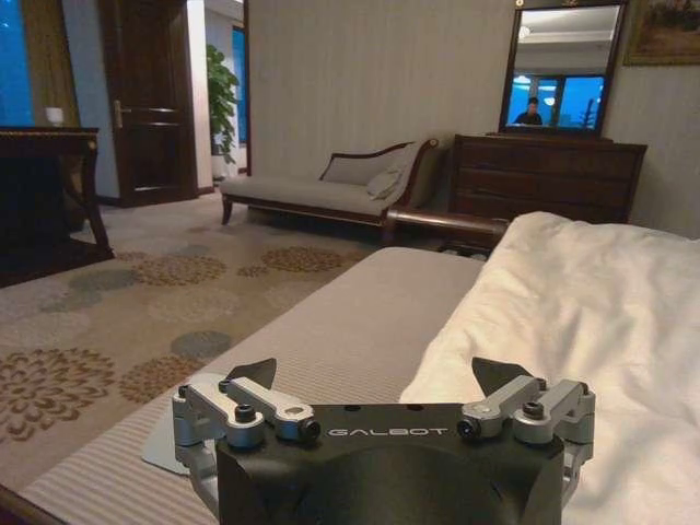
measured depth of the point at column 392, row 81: 3520 mm
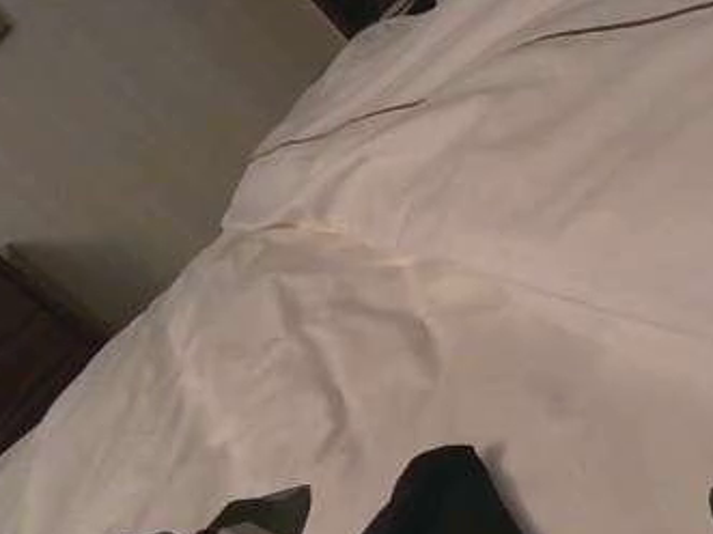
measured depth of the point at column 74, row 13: 3400 mm
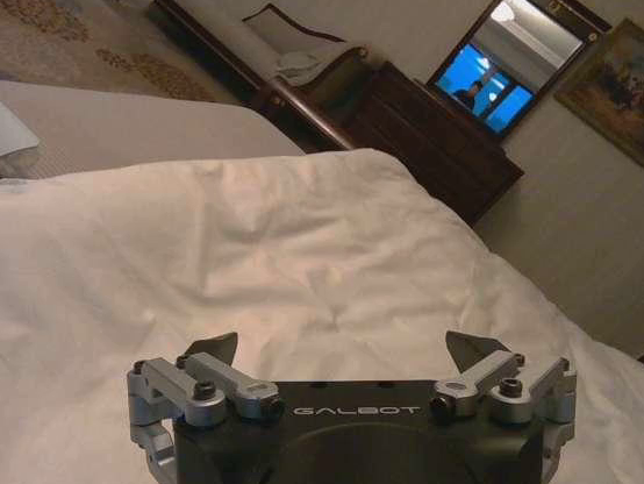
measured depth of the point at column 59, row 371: 302 mm
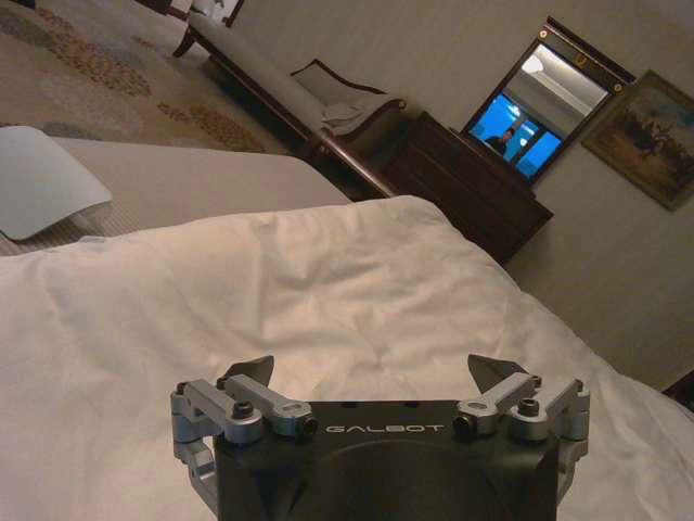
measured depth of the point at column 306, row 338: 522 mm
